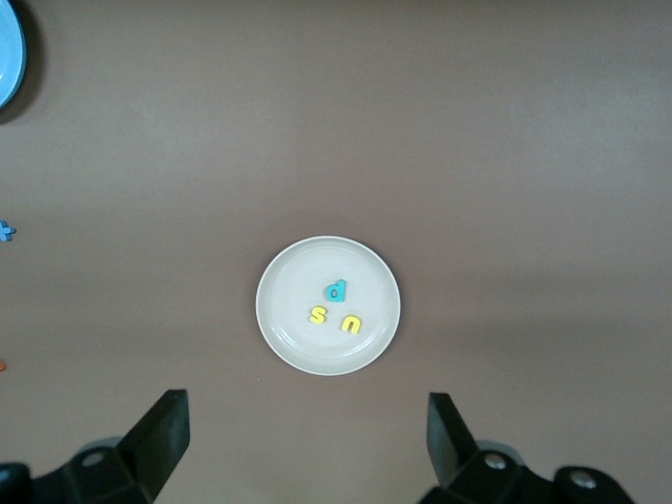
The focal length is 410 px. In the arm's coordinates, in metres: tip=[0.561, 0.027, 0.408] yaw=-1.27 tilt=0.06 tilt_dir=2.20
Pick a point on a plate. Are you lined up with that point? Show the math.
Plate: pixel (328, 293)
Spot straight below the gripper: (343, 257)
Error right in the image ≈ -0.022 m
Error up in the image ≈ -0.051 m
Image right, in the arm's axes = (cos(yaw), sin(yaw)) = (cos(-1.27), sin(-1.27)) = (0.296, -0.955)
Image up, in the arm's axes = (-sin(yaw), cos(yaw)) = (0.955, 0.296)
Move = error right * image right + error up * image up = -0.022 * (0.296, -0.955) + (-0.051) * (0.955, 0.296) = (-0.055, 0.006) m
Target = tip + move = (0.561, 0.027) + (-0.055, 0.006) = (0.506, 0.033) m
Distance to move = sqrt((-0.055)^2 + 0.006^2) = 0.055 m
Lined up (within 0.02 m)? 0.055 >= 0.02, so no
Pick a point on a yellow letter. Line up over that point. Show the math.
Yellow letter: pixel (318, 312)
Spot straight below the gripper: (343, 257)
Error right in the image ≈ -0.035 m
Error up in the image ≈ -0.077 m
Image right, in the arm's axes = (cos(yaw), sin(yaw)) = (cos(-1.27), sin(-1.27)) = (0.296, -0.955)
Image up, in the arm's axes = (-sin(yaw), cos(yaw)) = (0.955, 0.296)
Move = error right * image right + error up * image up = -0.035 * (0.296, -0.955) + (-0.077) * (0.955, 0.296) = (-0.084, 0.011) m
Target = tip + move = (0.561, 0.027) + (-0.084, 0.011) = (0.477, 0.038) m
Distance to move = sqrt((-0.084)^2 + 0.011^2) = 0.085 m
Already lined up (within 0.02 m)? 0.085 >= 0.02, so no
